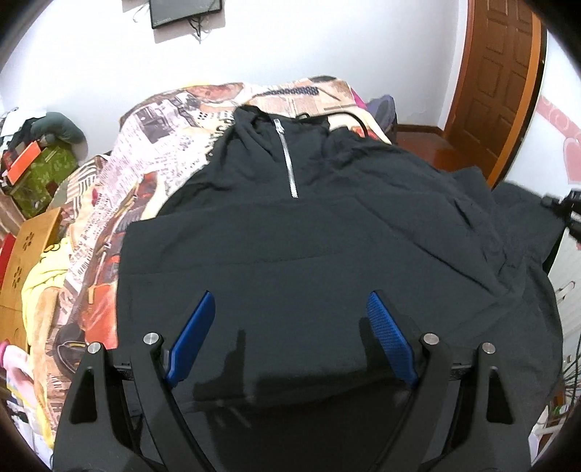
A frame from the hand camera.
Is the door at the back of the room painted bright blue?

No, the door is brown and looks wooden.

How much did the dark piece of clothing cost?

The photo doesn't show what it cost, so I can't tell.

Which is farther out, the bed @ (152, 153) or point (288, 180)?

The bed @ (152, 153)

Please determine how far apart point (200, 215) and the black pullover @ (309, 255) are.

About 13.5 cm

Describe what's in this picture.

A dark, long-sleeved garment with a short zip at the neck is spread over a patterned cover, with one sleeve lifted toward the right, clutter on the left, and a wooden door in the background.

